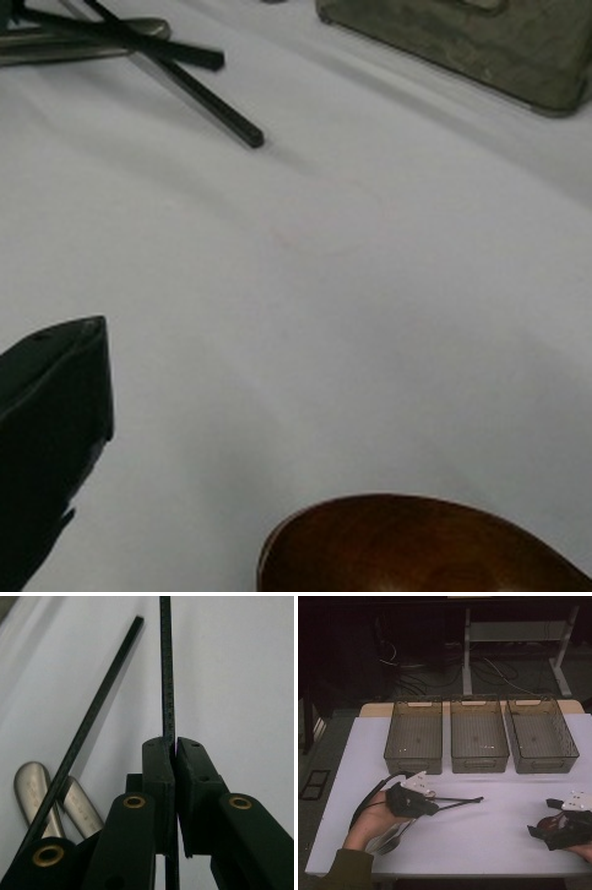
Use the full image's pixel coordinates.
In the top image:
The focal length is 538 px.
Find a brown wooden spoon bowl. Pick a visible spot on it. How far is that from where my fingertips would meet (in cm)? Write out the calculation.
Where the fingertips would meet: at (349, 327), depth ≈ 11.2 cm
Brown wooden spoon bowl: at (427, 551), depth ≈ 10.7 cm
Ahead = object depth - fingertip depth = 10.7 - 11.2 = -0.5 cm
Right of the fingertips ≈ 1.5 cm
Down from the fingertips ≈ 4.5 cm
Straight-line distance = √(ahead² + right² + down²) = √((-0.5)² + 1.5² + 4.5²) = 4.8 cm
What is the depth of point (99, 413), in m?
0.078
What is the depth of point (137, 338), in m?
0.164
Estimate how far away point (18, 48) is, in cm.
28.9
